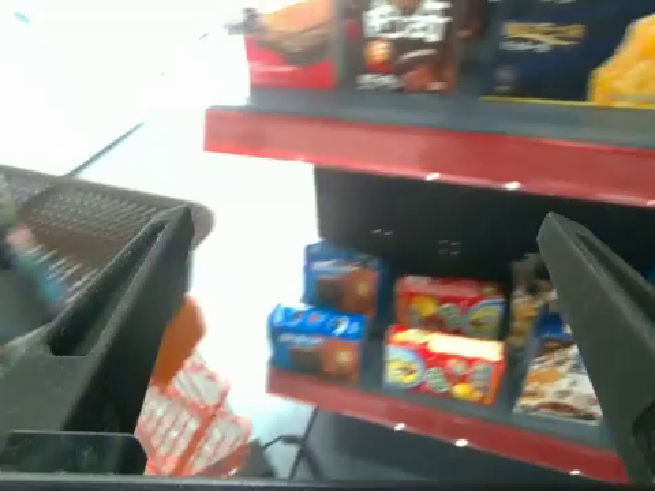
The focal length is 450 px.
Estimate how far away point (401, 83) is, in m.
0.409
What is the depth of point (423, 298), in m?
0.657
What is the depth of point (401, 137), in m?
0.367
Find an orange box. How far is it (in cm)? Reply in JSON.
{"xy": [444, 363], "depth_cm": 58.3}
